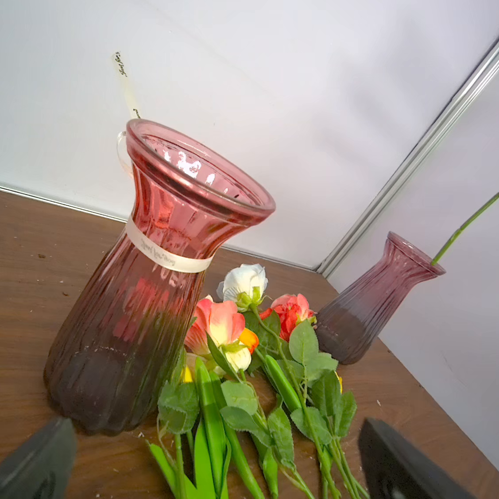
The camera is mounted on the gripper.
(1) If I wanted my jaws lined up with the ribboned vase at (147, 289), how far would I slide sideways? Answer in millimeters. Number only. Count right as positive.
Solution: -42
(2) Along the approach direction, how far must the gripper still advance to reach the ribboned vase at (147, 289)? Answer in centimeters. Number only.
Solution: 9.8
